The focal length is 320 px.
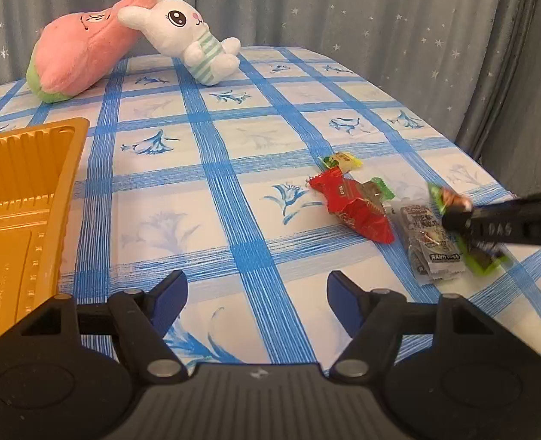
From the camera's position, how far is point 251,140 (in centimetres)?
35.0

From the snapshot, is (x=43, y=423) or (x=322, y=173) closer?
(x=43, y=423)

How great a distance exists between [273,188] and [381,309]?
0.717 feet

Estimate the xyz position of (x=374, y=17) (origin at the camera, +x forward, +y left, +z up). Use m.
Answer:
(0.712, -0.289, 0.540)

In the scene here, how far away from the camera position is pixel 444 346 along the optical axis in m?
0.064

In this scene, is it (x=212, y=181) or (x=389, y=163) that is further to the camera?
(x=389, y=163)

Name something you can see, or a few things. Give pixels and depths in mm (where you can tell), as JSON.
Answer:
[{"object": "white rabbit plush", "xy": [190, 37], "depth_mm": 389}, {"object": "blue-checked tablecloth", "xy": [224, 132], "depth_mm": 357}, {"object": "yellow-green candy", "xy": [342, 160], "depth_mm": 328}, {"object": "orange tray", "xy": [9, 183], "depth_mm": 232}, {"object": "red snack packet", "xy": [353, 205], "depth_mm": 241}, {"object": "green-brown candy", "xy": [379, 190]}]

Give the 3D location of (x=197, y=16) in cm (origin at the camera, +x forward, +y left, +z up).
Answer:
(39.9, 10.7, 30.1)

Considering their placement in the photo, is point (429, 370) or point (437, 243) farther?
point (437, 243)

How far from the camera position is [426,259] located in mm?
225

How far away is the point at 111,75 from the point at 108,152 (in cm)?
27.7

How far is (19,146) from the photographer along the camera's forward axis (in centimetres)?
22.1

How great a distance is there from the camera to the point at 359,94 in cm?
49.0

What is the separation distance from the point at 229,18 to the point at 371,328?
71.8cm

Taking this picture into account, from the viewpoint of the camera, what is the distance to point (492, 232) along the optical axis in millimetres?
179

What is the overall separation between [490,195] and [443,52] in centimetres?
82.8

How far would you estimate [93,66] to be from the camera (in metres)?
0.377

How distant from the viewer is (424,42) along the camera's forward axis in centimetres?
86.2
